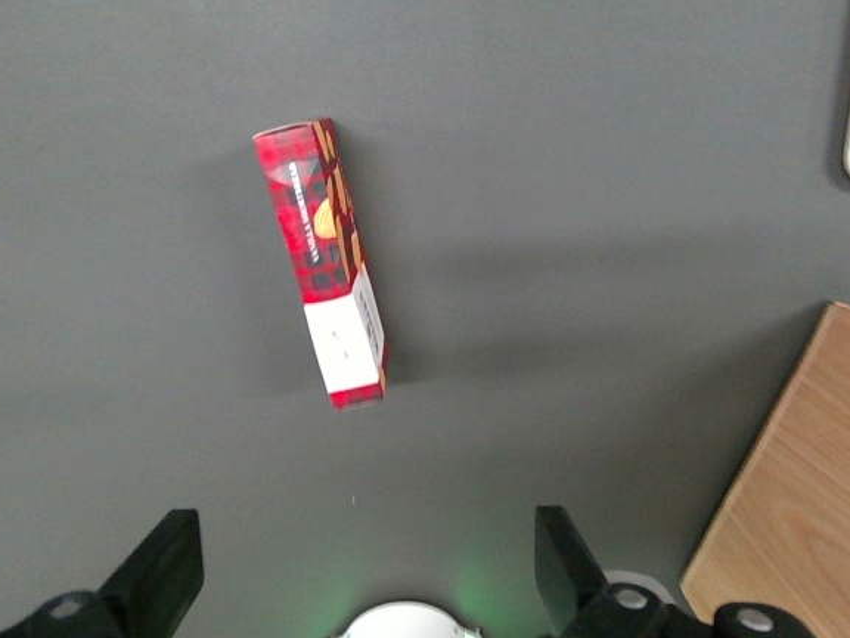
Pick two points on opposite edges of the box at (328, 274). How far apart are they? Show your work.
Real size ~ 19.9 cm
Edge pixels: (291, 124), (360, 402)
Apparent size = sqrt((360 - 291)**2 + (402 - 124)**2) = 286 px
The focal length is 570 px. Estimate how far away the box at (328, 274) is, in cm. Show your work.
Distance from the camera = focal length * real size / apparent size = 570 * 19.9 / 286 = 39.7 cm
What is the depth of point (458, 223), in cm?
49.3
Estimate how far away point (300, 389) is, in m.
0.55
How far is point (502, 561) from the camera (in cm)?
63.1
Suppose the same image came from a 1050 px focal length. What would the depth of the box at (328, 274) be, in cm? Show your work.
Distance from the camera = focal length * real size / apparent size = 1050 * 19.9 / 286 = 73.1 cm
